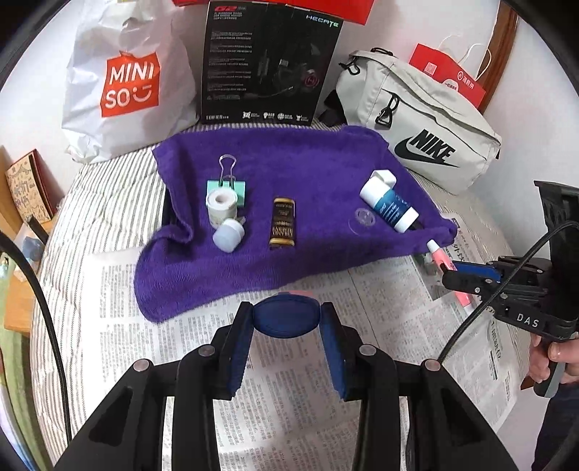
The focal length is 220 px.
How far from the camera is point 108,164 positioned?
24.5cm

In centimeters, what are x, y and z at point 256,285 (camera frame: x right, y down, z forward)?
(-2.5, 2.8, 18.3)

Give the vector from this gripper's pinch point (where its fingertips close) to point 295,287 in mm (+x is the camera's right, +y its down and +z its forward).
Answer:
(8, -3, 68)

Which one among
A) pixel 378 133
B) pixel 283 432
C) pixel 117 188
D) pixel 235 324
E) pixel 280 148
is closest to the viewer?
pixel 235 324

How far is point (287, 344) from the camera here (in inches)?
6.69

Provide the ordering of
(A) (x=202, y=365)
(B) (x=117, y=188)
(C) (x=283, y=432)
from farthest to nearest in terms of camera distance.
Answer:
(B) (x=117, y=188), (C) (x=283, y=432), (A) (x=202, y=365)

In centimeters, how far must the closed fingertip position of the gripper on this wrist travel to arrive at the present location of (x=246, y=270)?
5.1

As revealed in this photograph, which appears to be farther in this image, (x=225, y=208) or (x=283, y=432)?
(x=225, y=208)

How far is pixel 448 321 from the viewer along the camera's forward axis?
0.663 feet

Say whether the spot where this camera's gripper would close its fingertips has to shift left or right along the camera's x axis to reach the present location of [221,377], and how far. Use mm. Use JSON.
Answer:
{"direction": "left", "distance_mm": 22}

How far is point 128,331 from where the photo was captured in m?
0.143

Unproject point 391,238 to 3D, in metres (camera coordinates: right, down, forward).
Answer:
(0.104, -0.014, 0.203)

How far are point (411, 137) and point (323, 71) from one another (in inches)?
7.61

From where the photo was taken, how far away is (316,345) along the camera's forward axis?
17.3cm

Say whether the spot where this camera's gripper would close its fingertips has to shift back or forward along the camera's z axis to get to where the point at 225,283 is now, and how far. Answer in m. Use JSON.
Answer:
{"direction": "forward", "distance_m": 0.039}

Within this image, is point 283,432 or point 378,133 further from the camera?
point 378,133

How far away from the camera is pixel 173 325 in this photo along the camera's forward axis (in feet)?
0.521

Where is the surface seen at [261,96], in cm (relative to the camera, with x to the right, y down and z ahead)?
(-4.2, -26.5, 30.9)

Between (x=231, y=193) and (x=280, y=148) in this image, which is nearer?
(x=231, y=193)

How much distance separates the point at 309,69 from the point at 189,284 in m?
0.370

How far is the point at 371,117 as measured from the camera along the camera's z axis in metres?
0.318

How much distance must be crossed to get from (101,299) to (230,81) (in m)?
0.350

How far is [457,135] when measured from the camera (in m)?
0.284

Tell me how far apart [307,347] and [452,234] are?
0.245m

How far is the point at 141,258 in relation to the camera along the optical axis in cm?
14.8

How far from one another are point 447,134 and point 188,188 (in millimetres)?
437
